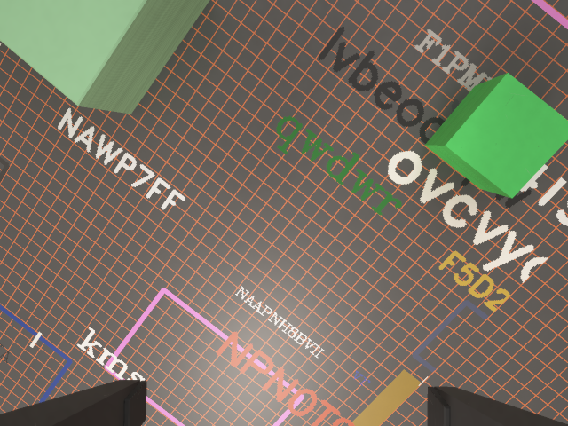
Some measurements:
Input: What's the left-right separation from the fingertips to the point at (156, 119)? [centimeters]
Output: Left: 7.3 centimeters
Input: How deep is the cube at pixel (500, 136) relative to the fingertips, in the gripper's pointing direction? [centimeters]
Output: 3.2 centimeters
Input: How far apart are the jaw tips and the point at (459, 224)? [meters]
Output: 0.133 meters
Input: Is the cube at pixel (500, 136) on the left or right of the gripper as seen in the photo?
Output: Right
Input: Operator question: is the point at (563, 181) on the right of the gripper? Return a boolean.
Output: True
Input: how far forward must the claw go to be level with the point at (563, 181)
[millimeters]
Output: 67 millimeters
